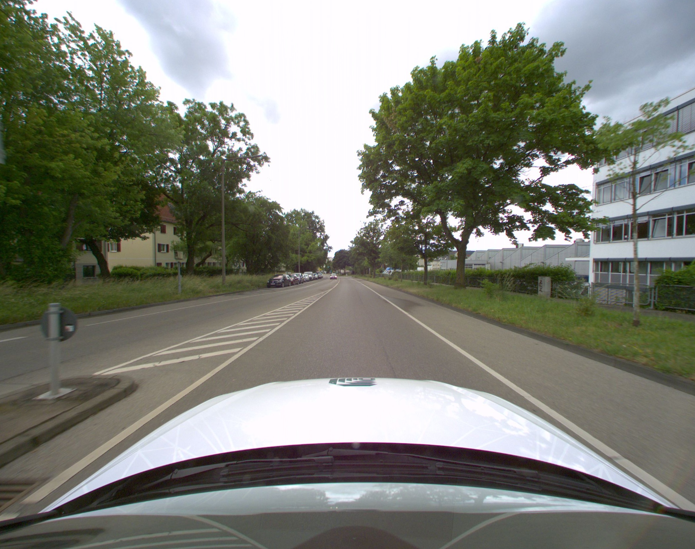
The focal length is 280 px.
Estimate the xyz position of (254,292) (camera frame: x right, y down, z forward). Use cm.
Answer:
(-768, 149, 2363)

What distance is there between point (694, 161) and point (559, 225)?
24.6ft

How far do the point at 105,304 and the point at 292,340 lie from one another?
10.8m

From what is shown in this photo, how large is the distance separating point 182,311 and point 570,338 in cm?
1354

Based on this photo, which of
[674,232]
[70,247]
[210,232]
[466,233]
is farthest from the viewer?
[210,232]

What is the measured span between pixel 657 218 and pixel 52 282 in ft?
130

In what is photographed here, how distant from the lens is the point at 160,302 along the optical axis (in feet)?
49.9

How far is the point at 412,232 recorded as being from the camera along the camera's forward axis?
2423 cm

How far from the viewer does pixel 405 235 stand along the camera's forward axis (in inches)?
1106

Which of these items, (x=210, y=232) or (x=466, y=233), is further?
(x=210, y=232)

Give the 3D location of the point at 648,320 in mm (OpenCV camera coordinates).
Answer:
(7173, 1070, 6746)

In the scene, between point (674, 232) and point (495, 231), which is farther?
point (674, 232)

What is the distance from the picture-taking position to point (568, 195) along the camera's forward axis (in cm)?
1294

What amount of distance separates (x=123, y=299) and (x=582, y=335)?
1697cm

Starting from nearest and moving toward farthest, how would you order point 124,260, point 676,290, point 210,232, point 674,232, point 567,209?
point 676,290, point 567,209, point 674,232, point 210,232, point 124,260

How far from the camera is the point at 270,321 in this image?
30.5ft

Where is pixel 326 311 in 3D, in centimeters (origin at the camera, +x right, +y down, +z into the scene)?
(-83, 146, 1146)

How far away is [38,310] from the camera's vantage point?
996 cm

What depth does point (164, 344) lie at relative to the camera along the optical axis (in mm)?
6486

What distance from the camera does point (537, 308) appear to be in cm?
861

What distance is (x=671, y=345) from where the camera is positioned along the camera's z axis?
465 centimetres

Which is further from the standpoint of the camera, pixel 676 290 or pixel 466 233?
pixel 466 233

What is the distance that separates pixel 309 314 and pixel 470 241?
487 inches
